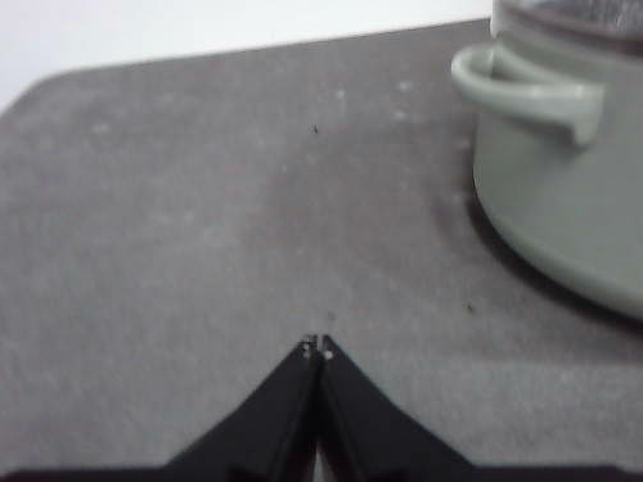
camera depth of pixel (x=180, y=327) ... 32 centimetres
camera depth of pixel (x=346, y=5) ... 74 centimetres
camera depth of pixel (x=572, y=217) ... 26 centimetres
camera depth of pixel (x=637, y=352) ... 27 centimetres
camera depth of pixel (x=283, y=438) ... 9 centimetres
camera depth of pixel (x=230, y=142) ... 51 centimetres
